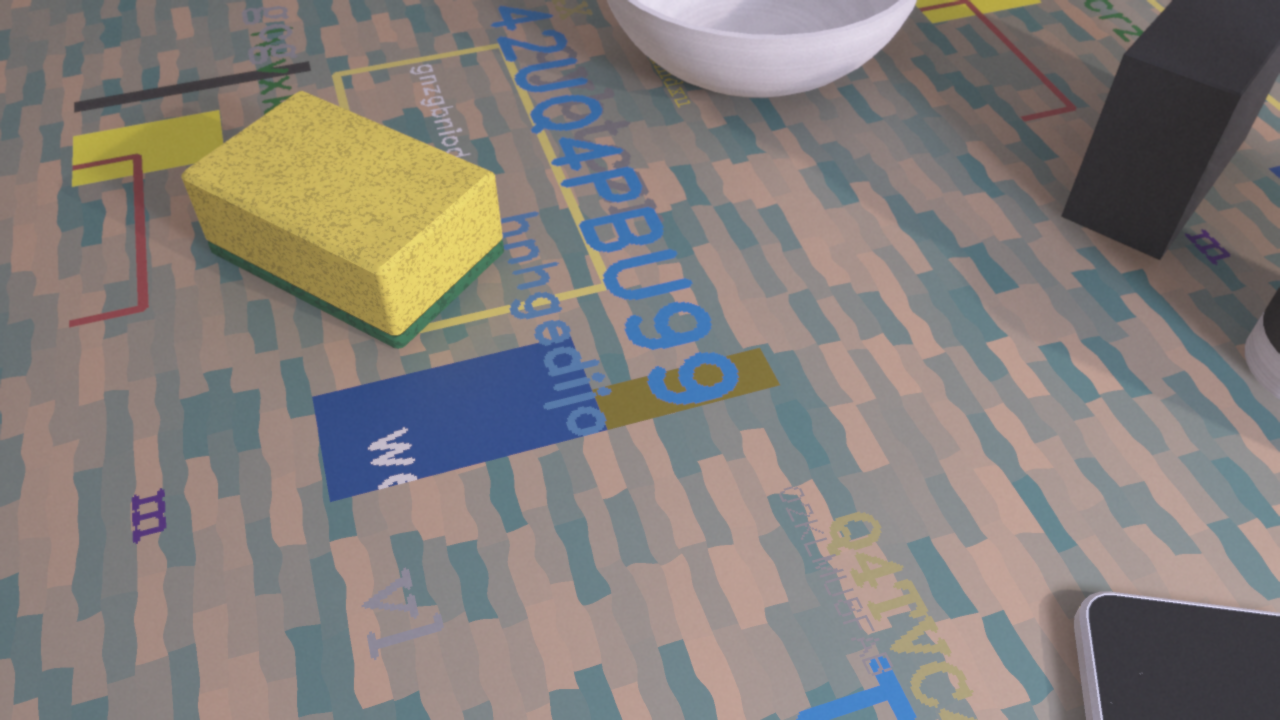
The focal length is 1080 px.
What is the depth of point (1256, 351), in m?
0.37
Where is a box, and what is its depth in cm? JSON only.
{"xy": [1175, 119], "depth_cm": 37.4}
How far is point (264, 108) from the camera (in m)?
0.47
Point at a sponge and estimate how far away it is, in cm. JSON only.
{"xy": [348, 215], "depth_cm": 36.9}
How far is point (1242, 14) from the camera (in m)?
0.39
